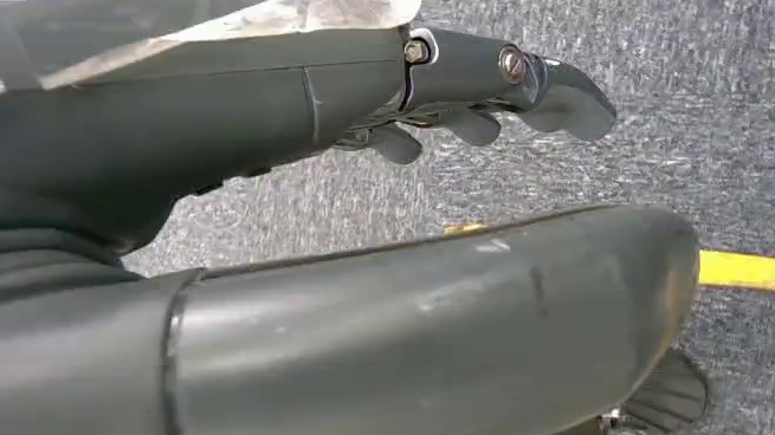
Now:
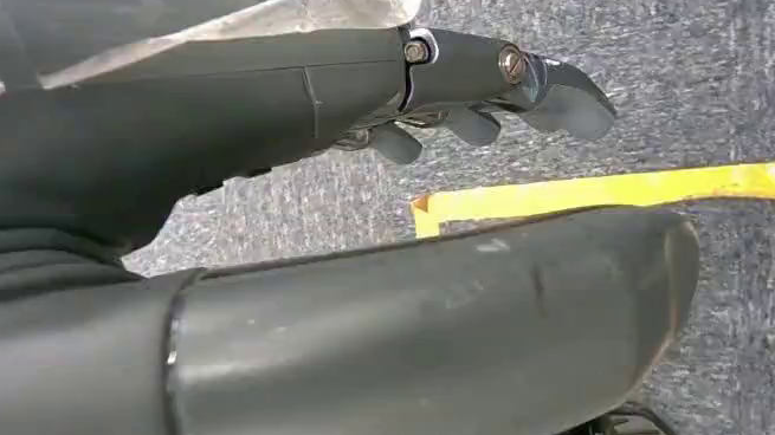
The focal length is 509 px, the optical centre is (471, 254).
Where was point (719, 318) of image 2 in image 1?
[747, 416]
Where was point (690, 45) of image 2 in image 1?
[766, 129]
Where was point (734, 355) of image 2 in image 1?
out of view
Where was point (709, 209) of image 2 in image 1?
[756, 300]
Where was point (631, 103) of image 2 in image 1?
[693, 175]
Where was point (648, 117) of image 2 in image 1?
[709, 193]
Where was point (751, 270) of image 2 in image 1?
out of view
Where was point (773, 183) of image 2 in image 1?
out of view
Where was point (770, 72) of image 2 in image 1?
out of view
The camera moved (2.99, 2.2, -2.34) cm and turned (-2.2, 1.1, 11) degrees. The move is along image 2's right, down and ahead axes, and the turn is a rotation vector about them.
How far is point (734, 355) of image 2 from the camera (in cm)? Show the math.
Match in image 1: out of view, so can't triangulate
Depth ~ 57.7 cm
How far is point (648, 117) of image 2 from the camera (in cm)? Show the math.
Match in image 1: (709, 193)
Lens distortion: small
With the camera's turn undone = (709, 193) rotated by (2.2, -1.1, -11) degrees = (681, 130)
Shift in x = 681 - 648 = 33 px
Pixels from centre = 681 - 471 = 210 px
Depth = (focal length * move right - pixels from centre * move ahead) / shift = (509 * 2.99 - 210 * (-2.34)) / 33 = (1521.91 - (-491.4)) / 33 = 2013.31 / 33 = 61.0 cm
